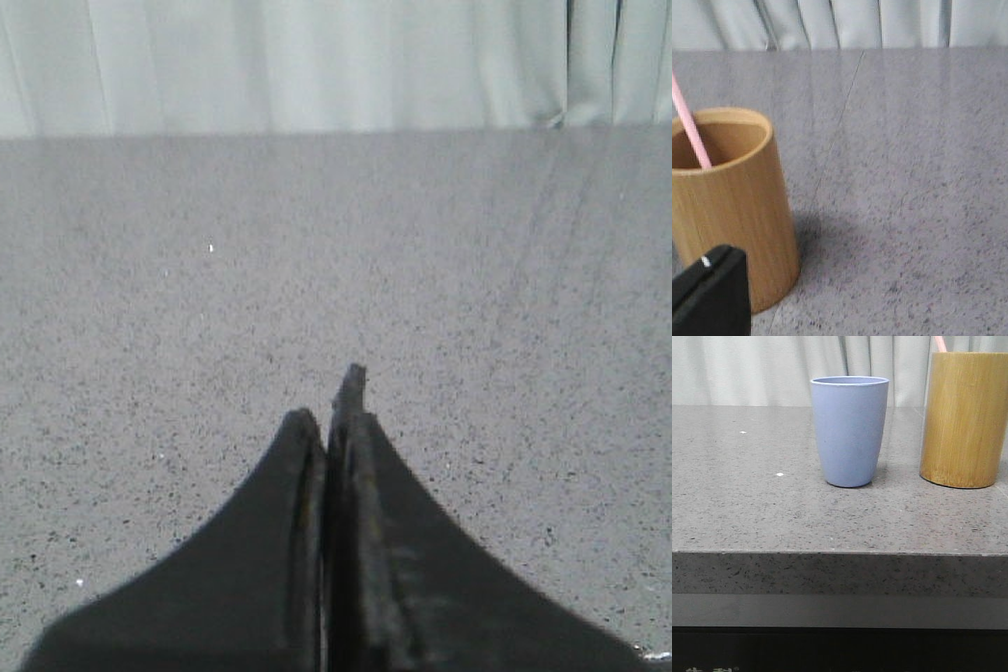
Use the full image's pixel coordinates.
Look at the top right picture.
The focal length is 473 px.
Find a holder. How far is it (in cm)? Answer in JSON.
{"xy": [722, 202], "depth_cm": 28.7}
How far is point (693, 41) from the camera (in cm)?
80.4
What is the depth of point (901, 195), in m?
0.45
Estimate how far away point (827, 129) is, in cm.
56.1
